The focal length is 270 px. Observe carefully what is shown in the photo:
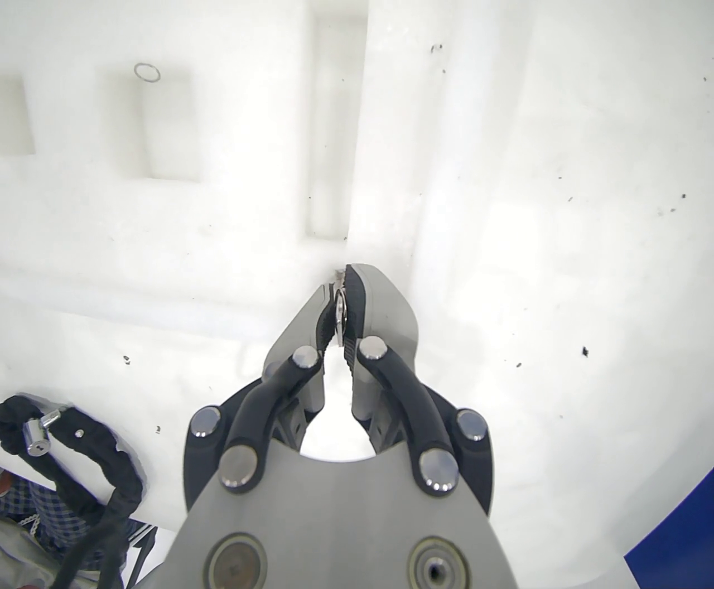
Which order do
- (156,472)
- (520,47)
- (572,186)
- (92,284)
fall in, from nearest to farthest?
(520,47) → (572,186) → (92,284) → (156,472)

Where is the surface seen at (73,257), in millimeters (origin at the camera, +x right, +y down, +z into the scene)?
(-173, -18, 161)

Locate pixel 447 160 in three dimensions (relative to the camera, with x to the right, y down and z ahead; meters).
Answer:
(0.049, -0.060, 0.125)

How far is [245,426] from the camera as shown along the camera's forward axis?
0.065 metres

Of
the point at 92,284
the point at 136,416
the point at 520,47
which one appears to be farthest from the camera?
the point at 136,416

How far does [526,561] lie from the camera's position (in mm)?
269

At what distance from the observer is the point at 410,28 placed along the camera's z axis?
0.342 feet

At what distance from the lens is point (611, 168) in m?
0.126

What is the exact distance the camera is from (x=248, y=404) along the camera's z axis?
0.233 feet

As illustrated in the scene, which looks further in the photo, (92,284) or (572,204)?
(92,284)

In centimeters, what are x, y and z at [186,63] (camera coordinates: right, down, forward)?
(-7.4, -10.3, 11.6)

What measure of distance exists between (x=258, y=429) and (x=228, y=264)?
11.2 centimetres

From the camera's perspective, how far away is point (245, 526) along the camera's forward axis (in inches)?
1.96

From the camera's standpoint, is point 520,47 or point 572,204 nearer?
point 520,47

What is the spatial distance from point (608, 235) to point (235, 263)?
21.4 cm

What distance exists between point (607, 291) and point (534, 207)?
0.075 m

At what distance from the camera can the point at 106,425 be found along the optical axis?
25.9 centimetres

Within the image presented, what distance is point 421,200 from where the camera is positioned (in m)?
0.133

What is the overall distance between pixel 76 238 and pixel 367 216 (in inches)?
7.03

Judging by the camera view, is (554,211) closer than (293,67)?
No

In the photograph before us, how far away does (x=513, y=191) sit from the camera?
13.7cm

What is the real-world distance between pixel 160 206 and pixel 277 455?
0.145m

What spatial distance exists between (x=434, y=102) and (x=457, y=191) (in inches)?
1.63
